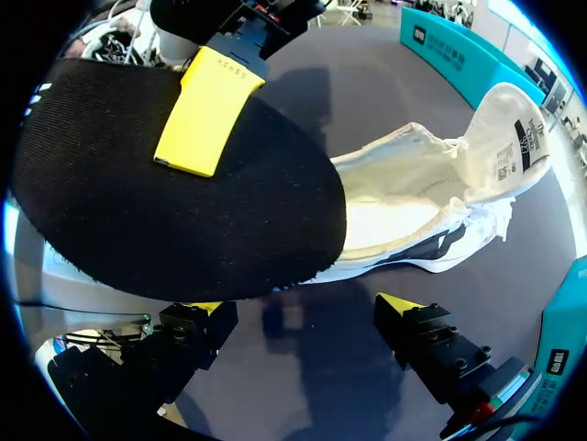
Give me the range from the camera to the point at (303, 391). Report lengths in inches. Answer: 6.1 inches or so.
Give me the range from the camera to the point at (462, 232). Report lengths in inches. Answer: 4.9 inches or so.
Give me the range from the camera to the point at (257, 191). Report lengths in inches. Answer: 2.6 inches or so.
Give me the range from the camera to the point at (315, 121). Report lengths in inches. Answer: 10.0 inches or so.
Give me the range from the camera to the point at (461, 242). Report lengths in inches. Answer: 5.2 inches or so.
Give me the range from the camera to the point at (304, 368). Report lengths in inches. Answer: 6.4 inches or so.
